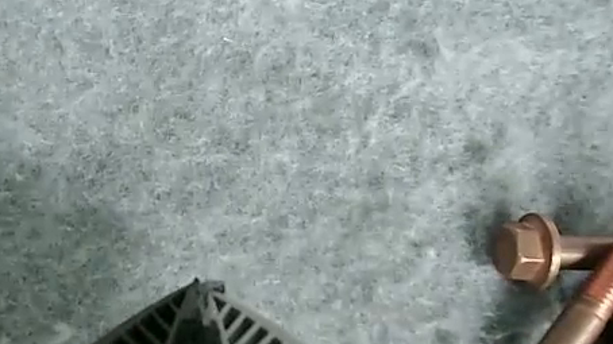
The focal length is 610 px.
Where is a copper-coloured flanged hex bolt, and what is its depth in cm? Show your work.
Location: (529, 255)
Edges: (538, 288), (557, 230)
Size in pixels = √((557 − 538)² + (288 − 230)²) = 61 px
True size ≈ 1.6 cm
Distance = focal length × true size / size in pixels = 610 × 1.6 / 61 = 16.0 cm
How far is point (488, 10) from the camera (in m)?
0.19
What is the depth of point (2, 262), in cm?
16.9
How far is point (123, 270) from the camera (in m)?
0.17
